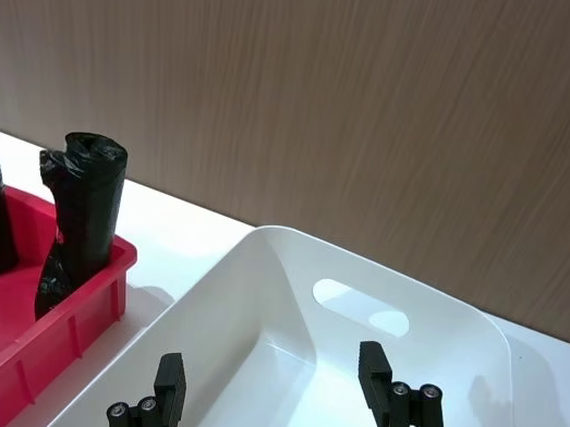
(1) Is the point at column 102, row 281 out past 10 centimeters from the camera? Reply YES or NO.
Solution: YES
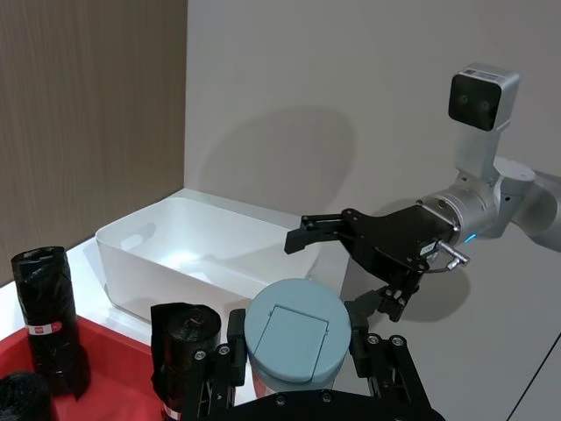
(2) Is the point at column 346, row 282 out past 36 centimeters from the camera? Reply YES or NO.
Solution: YES
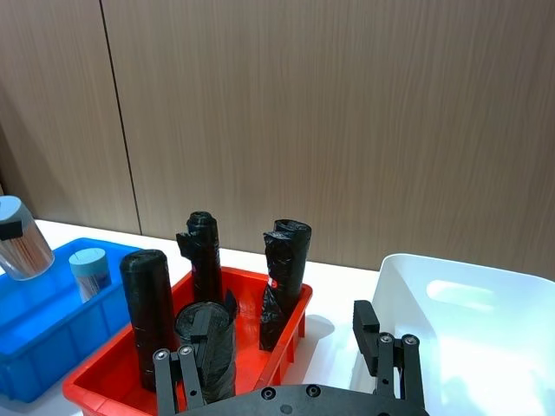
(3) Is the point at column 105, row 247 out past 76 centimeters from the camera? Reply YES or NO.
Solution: NO
